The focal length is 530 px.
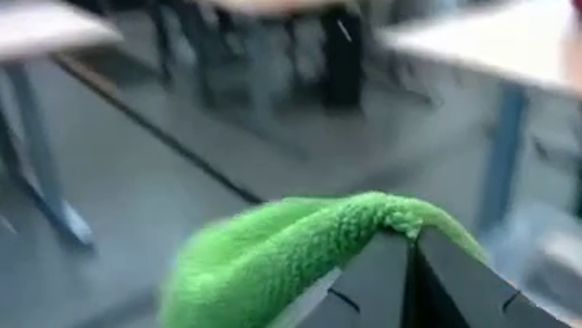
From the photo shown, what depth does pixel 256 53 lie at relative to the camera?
3.206 meters

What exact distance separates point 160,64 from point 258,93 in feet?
4.097

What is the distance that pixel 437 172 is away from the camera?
286.5 cm

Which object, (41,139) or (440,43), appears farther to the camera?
(41,139)

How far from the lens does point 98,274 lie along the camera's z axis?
7.451ft

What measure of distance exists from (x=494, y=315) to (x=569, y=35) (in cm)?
203.9

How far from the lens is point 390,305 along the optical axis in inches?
2.70

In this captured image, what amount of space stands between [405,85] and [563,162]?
152.8cm

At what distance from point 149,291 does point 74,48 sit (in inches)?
38.52

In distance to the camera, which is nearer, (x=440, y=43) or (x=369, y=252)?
(x=369, y=252)

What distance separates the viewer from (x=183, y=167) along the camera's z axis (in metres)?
3.042

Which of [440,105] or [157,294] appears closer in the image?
[157,294]

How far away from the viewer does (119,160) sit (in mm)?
3129

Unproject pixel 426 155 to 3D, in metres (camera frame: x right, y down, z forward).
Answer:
(0.804, -0.047, 3.047)

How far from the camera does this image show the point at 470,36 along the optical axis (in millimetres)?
1781

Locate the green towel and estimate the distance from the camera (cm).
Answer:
(385, 214), 10.2 cm

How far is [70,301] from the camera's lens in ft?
7.032

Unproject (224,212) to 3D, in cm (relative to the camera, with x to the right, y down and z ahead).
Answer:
(-31.1, 23.7, 262.4)
